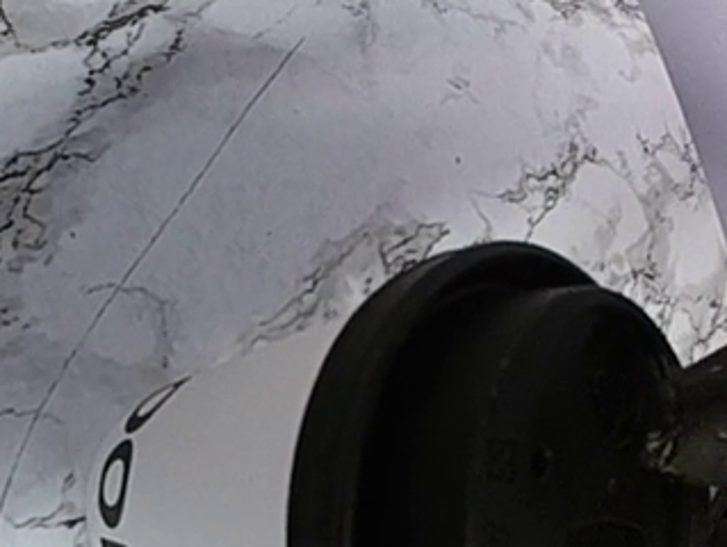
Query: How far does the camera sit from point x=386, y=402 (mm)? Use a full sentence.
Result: In camera coordinates, point x=386, y=402 has a depth of 94 millimeters.
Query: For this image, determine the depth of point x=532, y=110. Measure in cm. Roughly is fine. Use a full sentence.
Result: From the lens, point x=532, y=110 is about 35 centimeters away.
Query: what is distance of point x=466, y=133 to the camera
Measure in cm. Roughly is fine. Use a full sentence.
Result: From where the picture was taken, point x=466, y=133 is about 31 centimeters away.
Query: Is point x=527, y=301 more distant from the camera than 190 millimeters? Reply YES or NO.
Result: NO
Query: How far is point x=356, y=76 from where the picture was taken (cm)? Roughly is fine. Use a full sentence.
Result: Seen from the camera, point x=356, y=76 lies at a depth of 27 centimeters.
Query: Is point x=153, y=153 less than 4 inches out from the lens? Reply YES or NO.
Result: NO
